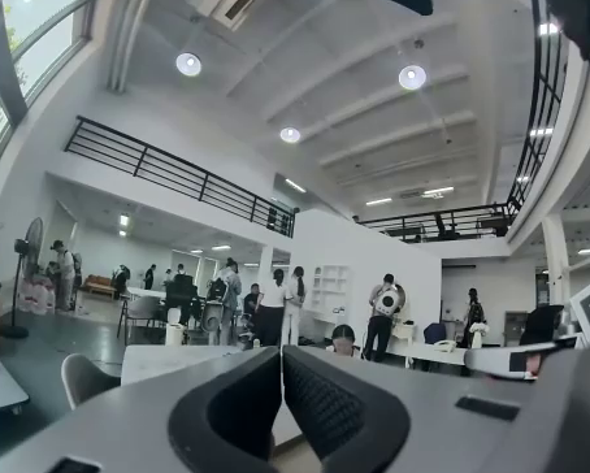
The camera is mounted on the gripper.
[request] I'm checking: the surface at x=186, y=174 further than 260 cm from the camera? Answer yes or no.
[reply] yes
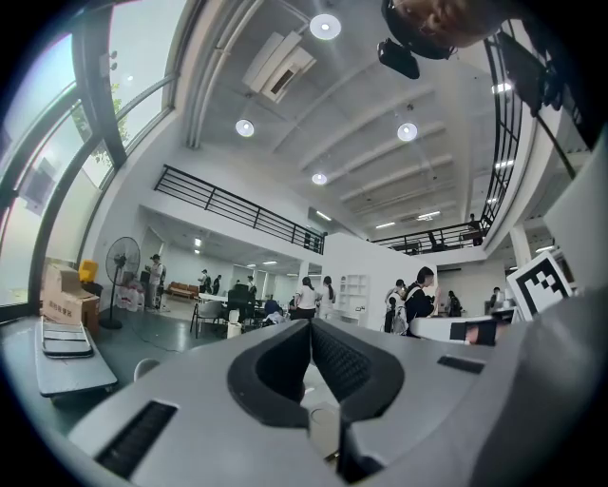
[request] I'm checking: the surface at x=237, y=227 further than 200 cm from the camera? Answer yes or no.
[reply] yes
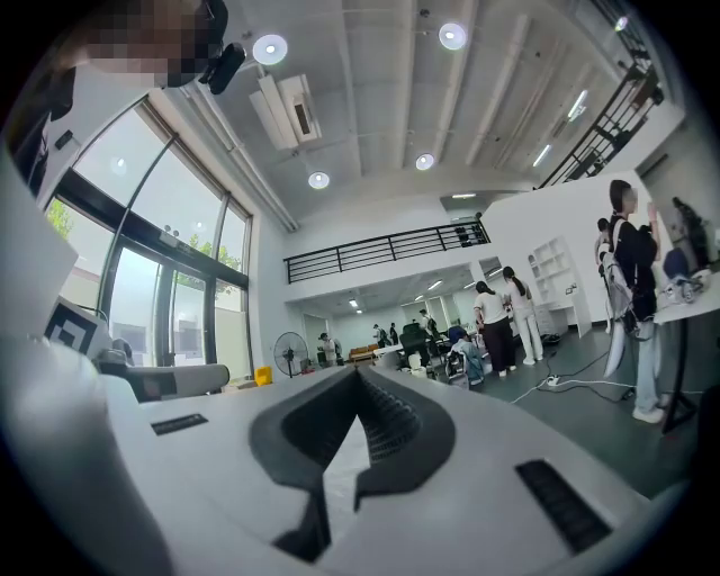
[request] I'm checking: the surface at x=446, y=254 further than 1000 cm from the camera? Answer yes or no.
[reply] no
